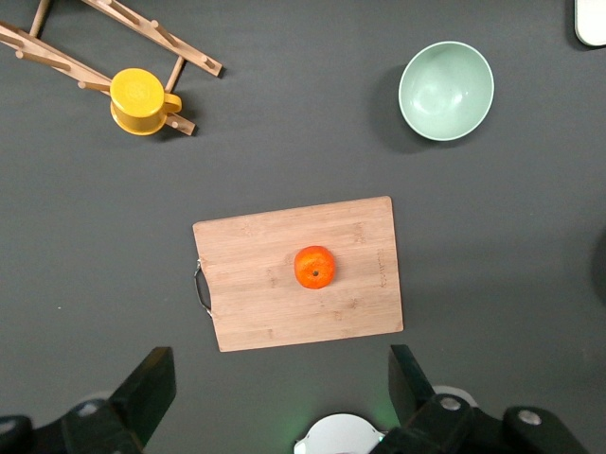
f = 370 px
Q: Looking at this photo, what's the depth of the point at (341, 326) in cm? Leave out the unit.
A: 64.1
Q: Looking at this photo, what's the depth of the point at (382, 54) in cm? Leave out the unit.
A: 55.9
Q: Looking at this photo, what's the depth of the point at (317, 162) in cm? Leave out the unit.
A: 59.6
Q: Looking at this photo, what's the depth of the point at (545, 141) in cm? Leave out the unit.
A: 57.9
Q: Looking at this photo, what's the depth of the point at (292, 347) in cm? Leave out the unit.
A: 66.5
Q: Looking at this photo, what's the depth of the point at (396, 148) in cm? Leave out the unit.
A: 58.8
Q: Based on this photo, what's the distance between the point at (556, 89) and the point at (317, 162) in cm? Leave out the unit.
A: 38.5
